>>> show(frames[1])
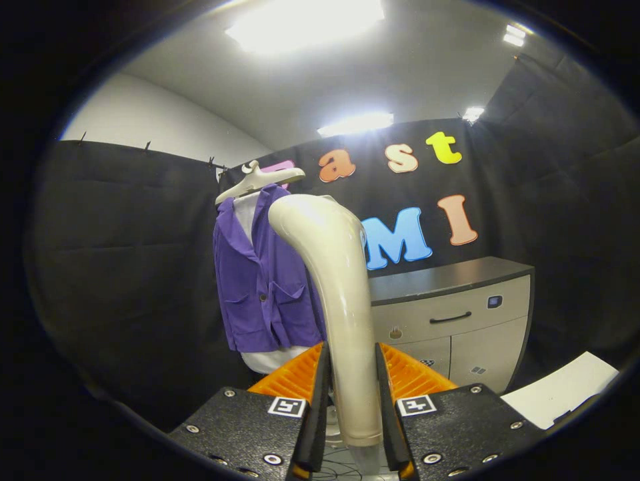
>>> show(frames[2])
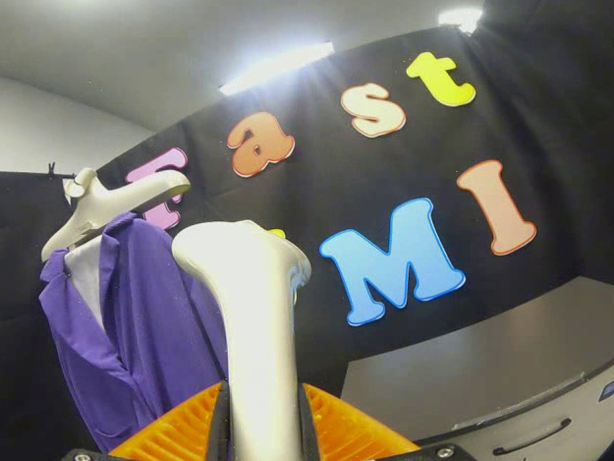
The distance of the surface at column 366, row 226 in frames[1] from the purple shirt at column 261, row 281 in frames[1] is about 69.5 centimeters.
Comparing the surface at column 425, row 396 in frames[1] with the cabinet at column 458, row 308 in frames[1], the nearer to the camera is the surface at column 425, row 396 in frames[1].
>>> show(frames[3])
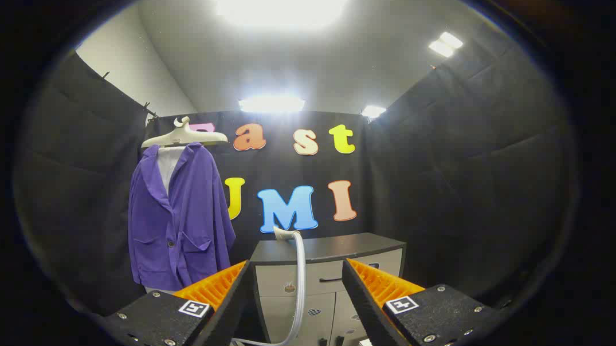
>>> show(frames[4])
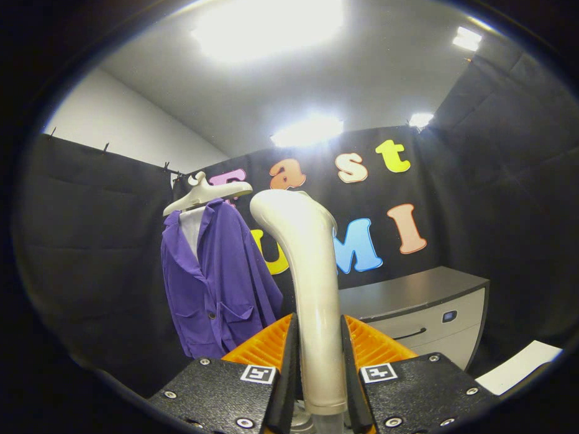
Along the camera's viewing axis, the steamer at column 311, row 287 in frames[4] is 13.2 centimeters out.
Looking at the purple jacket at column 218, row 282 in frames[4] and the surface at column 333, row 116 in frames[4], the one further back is the surface at column 333, row 116 in frames[4].
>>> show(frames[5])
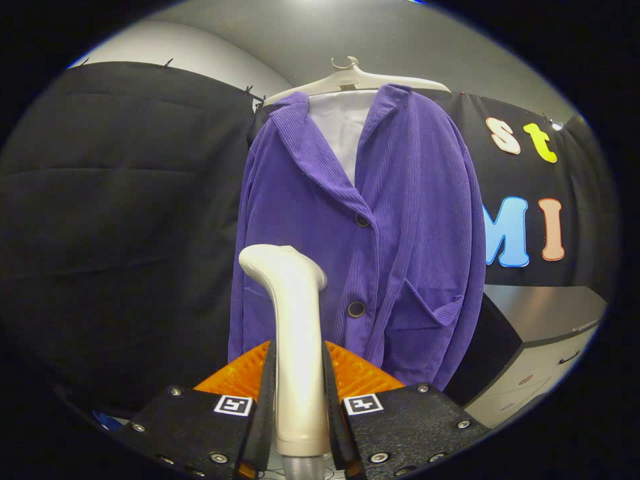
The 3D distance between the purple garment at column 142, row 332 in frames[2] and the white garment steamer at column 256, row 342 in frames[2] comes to 30.3 centimeters.
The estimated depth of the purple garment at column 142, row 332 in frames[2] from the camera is 35.5 centimeters.
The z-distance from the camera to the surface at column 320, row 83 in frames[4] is 201.7 centimeters.
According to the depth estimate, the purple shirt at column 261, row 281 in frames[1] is 61.6 centimeters from the camera.
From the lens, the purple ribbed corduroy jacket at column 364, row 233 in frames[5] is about 25.1 centimeters away.
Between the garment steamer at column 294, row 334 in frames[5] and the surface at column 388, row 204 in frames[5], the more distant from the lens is the surface at column 388, row 204 in frames[5].
